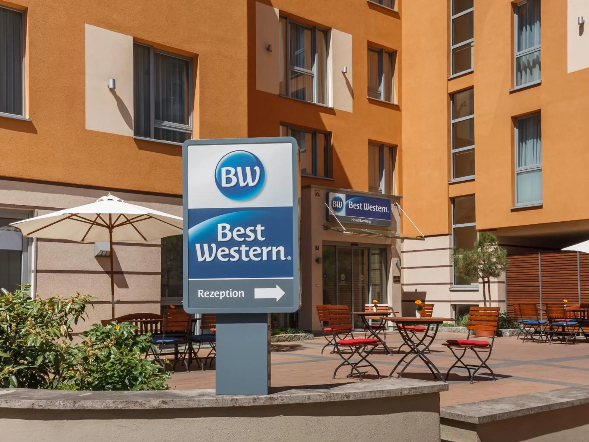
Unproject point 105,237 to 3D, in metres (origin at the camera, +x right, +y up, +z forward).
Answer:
(-2.97, -0.27, 10.71)

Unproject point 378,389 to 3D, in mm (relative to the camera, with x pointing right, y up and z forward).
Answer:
(563, -1132, 4565)

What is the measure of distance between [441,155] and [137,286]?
39.4 feet

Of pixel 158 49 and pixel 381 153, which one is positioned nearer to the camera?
pixel 158 49

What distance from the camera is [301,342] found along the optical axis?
16.1m

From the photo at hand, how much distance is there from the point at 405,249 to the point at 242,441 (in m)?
19.0

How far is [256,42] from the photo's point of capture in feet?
60.8

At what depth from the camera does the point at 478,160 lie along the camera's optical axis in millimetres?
20644

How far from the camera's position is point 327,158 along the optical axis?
20.6m

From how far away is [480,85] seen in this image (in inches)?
815

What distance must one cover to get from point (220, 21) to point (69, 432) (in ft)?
39.2

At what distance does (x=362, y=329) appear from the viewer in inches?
804

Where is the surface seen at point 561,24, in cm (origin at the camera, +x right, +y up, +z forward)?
(725, 532, 1841)

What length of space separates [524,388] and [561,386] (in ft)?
1.89

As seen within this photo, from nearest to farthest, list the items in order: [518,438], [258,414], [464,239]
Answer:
[258,414]
[518,438]
[464,239]

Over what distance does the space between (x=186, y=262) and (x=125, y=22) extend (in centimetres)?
999

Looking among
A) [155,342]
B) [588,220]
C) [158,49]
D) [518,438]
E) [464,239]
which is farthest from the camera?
[464,239]

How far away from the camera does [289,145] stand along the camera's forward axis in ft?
15.6

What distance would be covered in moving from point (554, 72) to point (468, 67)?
12.2 ft

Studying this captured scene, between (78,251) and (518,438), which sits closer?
(518,438)

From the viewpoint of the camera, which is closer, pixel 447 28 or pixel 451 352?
pixel 451 352

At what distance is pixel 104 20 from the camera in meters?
13.1

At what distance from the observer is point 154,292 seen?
537 inches
